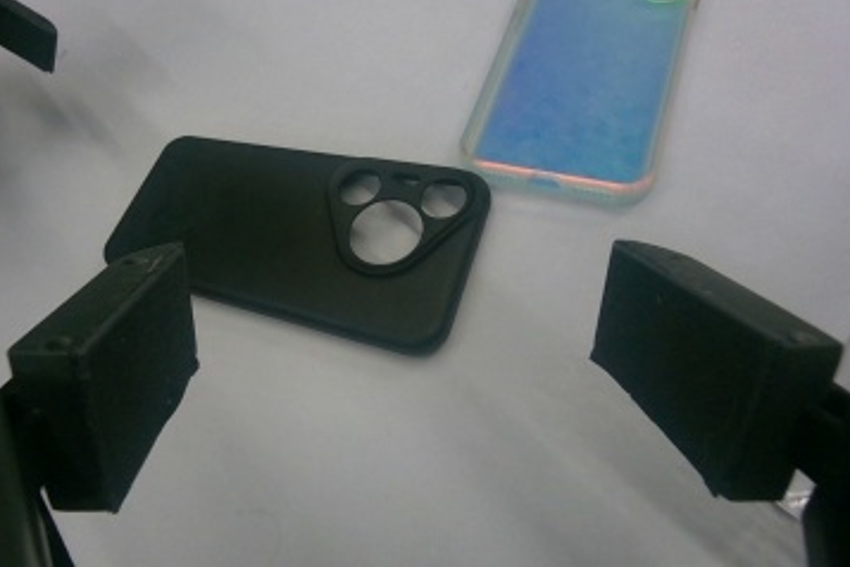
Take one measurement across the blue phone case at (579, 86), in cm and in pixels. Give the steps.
Actual size ≈ 7.6 cm
Edges: (492, 64), (665, 108)
Apparent size = √((665 - 492)² + (108 - 64)²) = 179 px
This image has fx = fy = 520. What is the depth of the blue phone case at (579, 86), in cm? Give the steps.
Distance from the camera = focal length × actual size / apparent size = 520 × 7.6 / 179 = 22.1 cm
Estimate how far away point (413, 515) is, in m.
0.161
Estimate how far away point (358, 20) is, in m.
0.282
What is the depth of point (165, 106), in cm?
29.2
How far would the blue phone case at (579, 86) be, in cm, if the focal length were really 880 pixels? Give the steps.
Distance from the camera = focal length × actual size / apparent size = 880 × 7.6 / 179 = 37.4 cm
